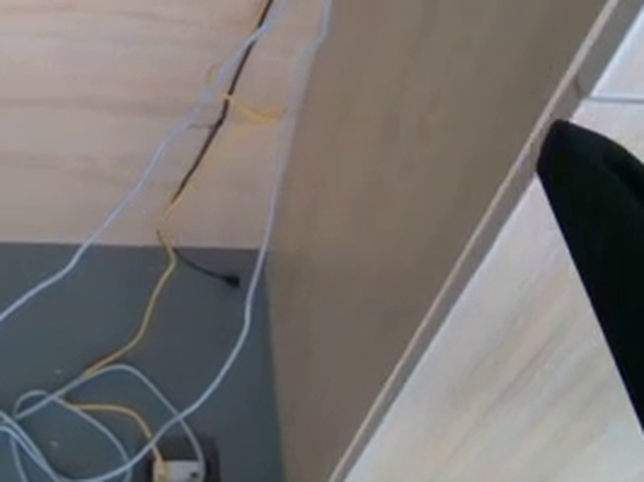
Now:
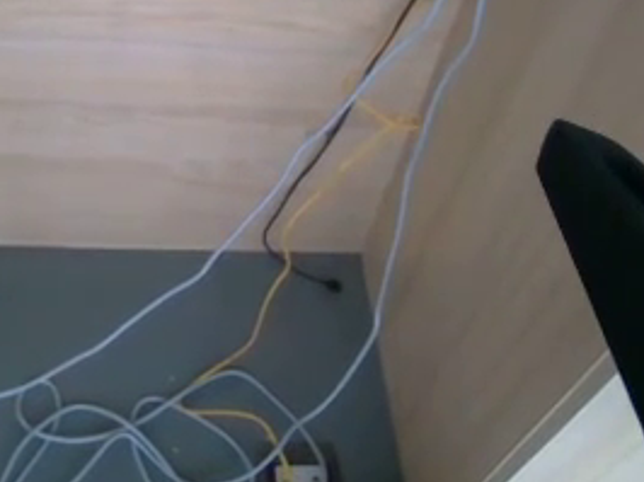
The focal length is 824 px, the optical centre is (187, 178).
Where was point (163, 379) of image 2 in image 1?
[49, 372]
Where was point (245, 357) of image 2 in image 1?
[133, 351]
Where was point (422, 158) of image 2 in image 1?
[301, 152]
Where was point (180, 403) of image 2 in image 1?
[63, 397]
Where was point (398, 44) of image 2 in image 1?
[268, 37]
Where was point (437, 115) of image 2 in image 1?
[310, 108]
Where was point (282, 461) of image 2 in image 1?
[156, 456]
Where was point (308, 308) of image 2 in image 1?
[200, 303]
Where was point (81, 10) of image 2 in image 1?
out of view
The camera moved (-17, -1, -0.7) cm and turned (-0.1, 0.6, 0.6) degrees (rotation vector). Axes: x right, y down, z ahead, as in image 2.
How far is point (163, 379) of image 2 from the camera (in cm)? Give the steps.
In image 1: (49, 372)
Lens distortion: small
Corrected for the turn = (49, 372) rotated by (0.1, -0.6, -0.6) degrees = (42, 372)
Shift in x = 42 - 163 = -121 px
Pixels from centre = 42 - 187 = -145 px
Depth = (focal length × move right - pixels from centre × move ahead) / shift = (824 × (-17) - (-145) × (-0.7)) / (-121) = (-14008 - 101.5) / (-121) = -14109.5 / (-121) = 116.6 cm
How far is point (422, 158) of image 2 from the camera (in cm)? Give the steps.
In image 1: (301, 152)
Lens distortion: small
Corrected for the turn = (301, 152) rotated by (0.1, -0.6, -0.6) degrees = (292, 149)
Shift in x = 292 - 422 = -130 px
Pixels from centre = 292 - 187 = 105 px
Depth = (focal length × move right - pixels from centre × move ahead) / shift = (824 × (-17) - 105 × (-0.7)) / (-130) = (-14008 - (-73.5)) / (-130) = -13934.5 / (-130) = 107.2 cm
